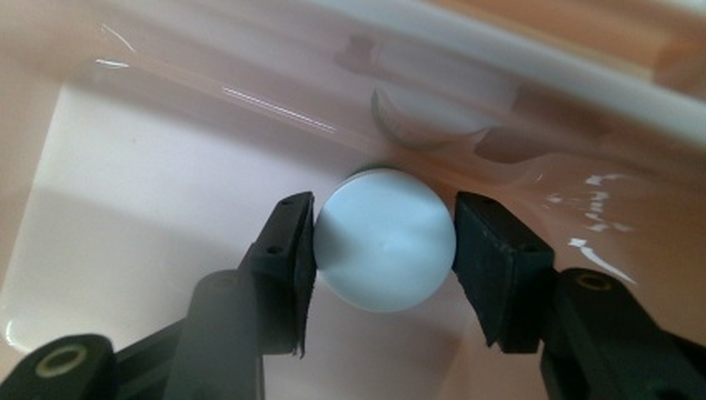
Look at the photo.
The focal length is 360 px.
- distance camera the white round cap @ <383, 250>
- Around 9.2 cm.
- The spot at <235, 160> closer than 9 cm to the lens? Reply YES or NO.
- NO.
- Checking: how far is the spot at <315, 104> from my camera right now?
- Around 15.1 cm.
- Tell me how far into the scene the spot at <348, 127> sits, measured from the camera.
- Around 15.3 cm.
